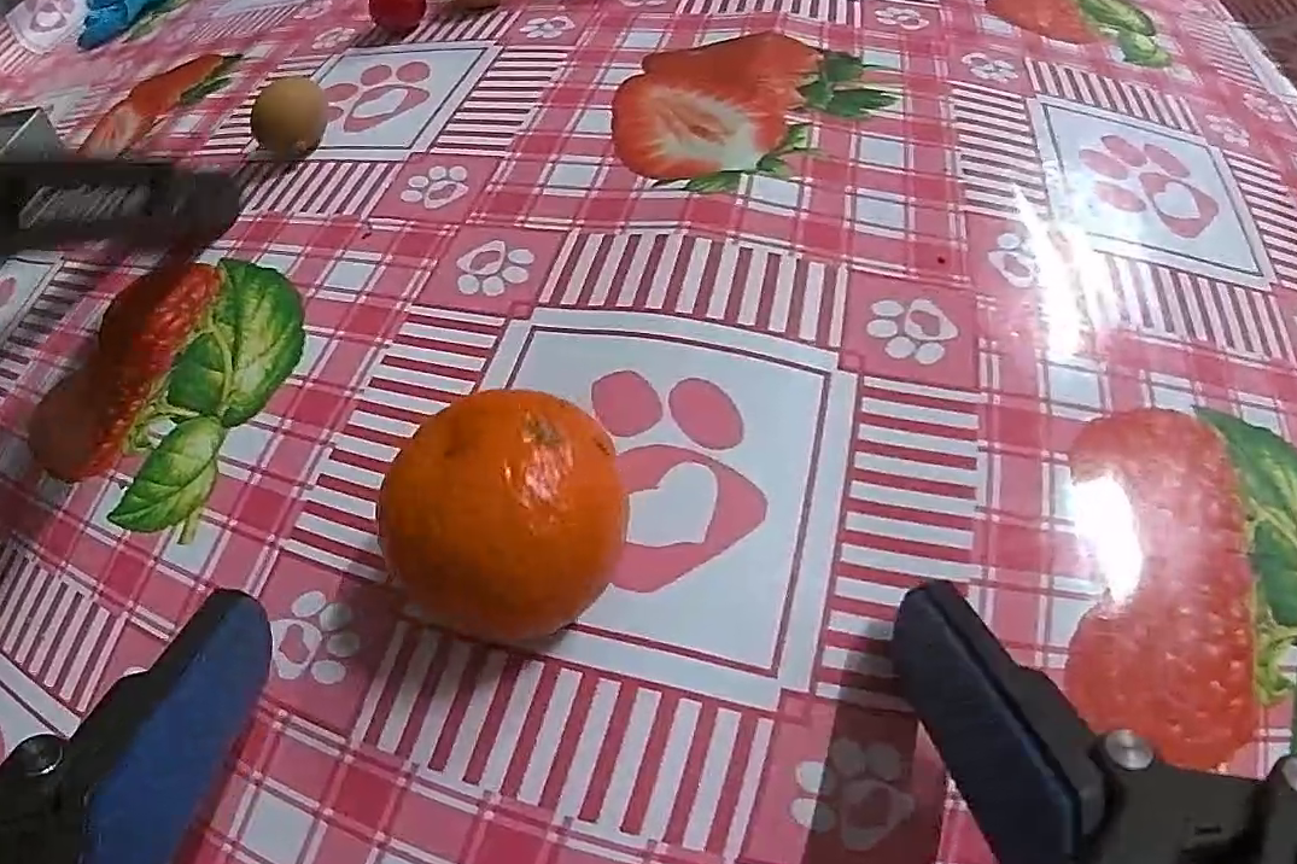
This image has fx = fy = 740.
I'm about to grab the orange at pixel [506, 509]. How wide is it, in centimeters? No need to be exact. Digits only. 4
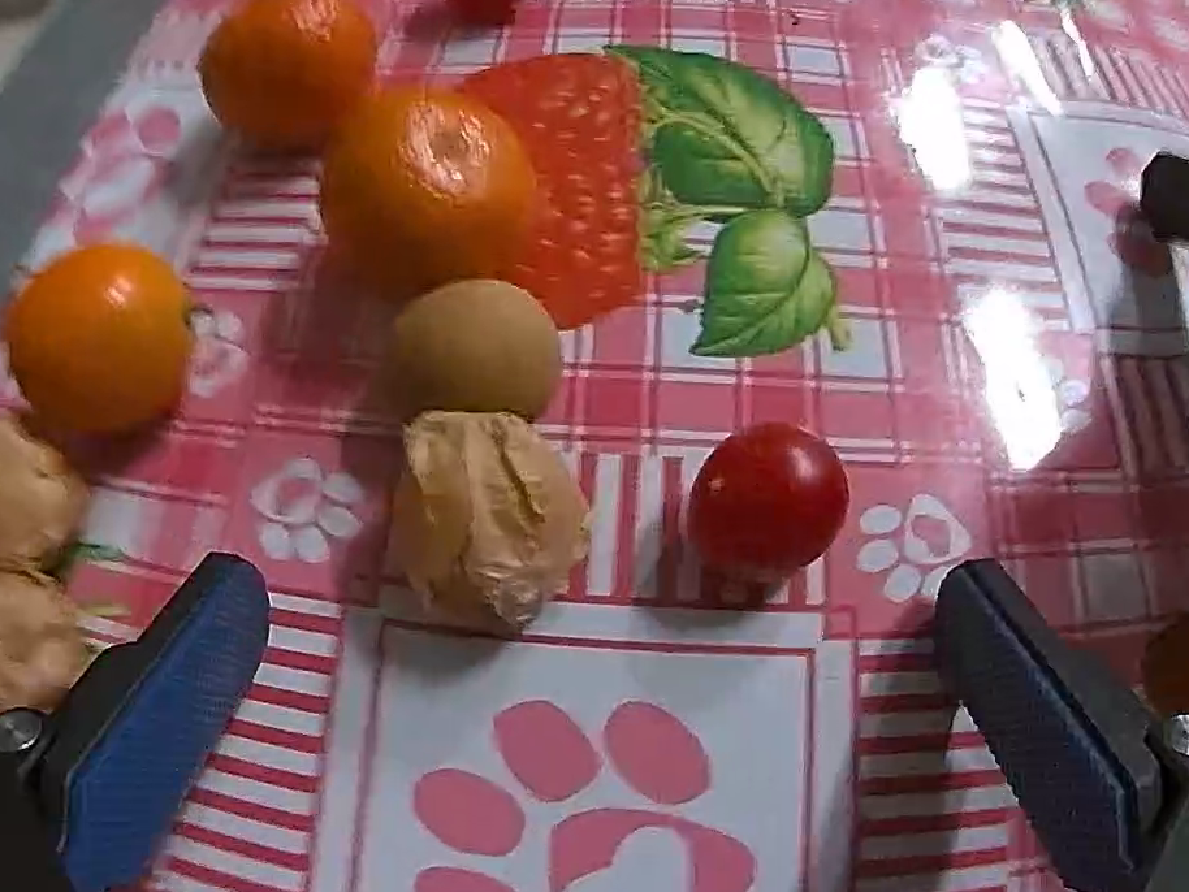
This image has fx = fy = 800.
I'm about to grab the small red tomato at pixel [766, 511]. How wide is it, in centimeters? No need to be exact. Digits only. 2
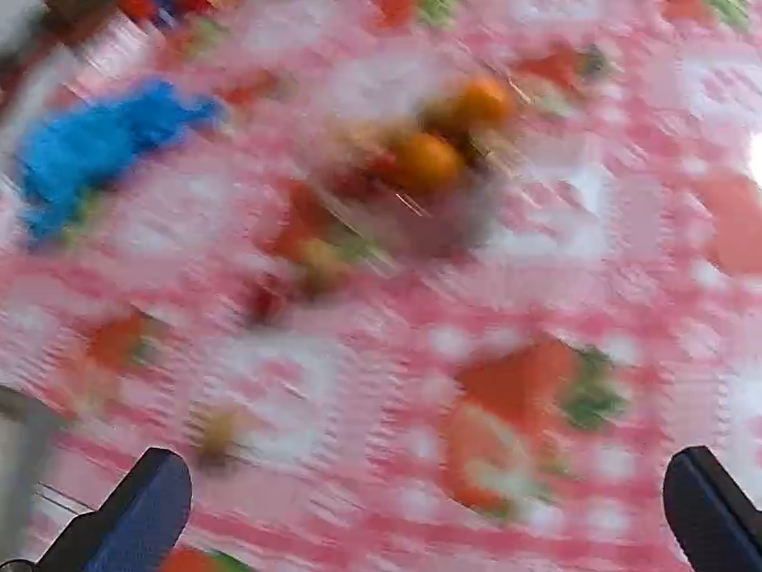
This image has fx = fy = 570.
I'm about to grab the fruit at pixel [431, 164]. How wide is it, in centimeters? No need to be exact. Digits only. 3
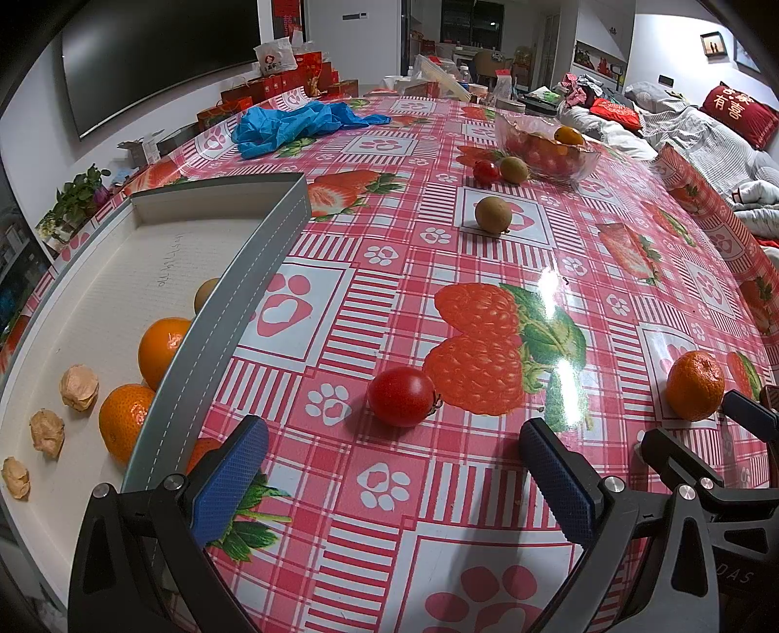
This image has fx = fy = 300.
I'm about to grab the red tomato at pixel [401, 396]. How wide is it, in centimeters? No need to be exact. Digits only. 2
